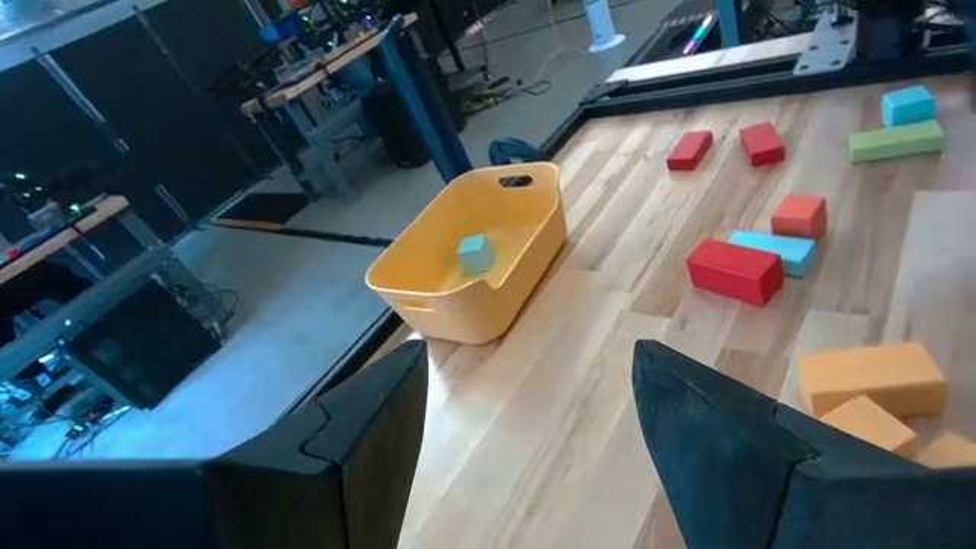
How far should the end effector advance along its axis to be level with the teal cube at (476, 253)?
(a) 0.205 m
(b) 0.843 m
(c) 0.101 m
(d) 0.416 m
(d) 0.416 m
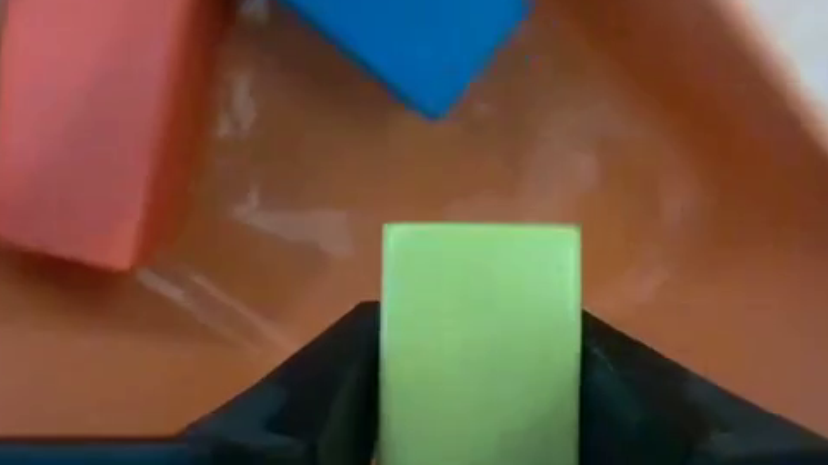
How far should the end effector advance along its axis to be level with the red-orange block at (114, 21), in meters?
0.011 m.
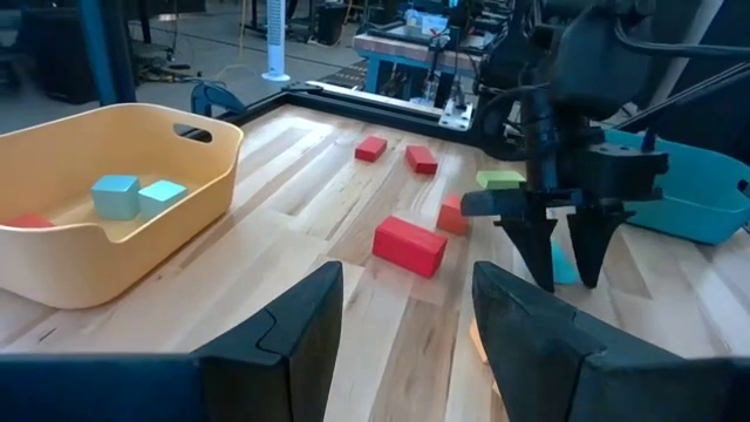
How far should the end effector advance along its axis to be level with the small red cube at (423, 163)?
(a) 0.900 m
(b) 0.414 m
(b) 0.414 m
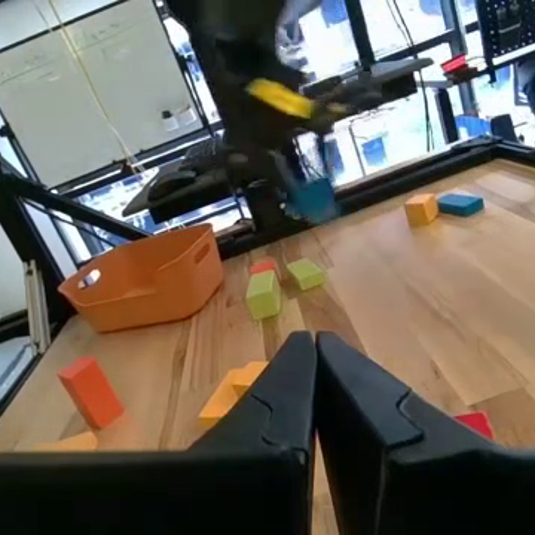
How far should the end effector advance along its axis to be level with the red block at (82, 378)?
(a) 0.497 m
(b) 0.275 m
(b) 0.275 m
